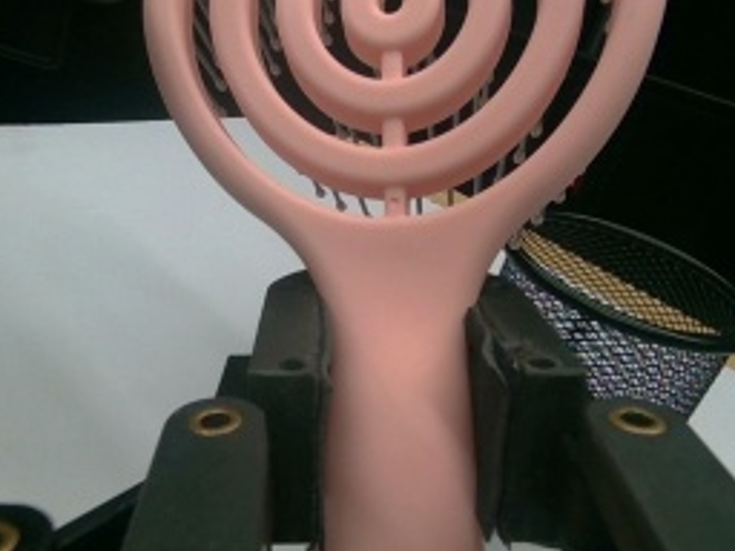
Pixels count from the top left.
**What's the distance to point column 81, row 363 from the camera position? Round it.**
Roughly 10 inches.

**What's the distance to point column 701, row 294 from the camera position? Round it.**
Roughly 9 inches.

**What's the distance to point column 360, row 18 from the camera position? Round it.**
Roughly 3 inches.

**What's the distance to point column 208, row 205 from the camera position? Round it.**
Roughly 16 inches.

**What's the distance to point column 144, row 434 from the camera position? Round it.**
Roughly 9 inches.

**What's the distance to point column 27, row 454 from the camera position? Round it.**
Roughly 8 inches.

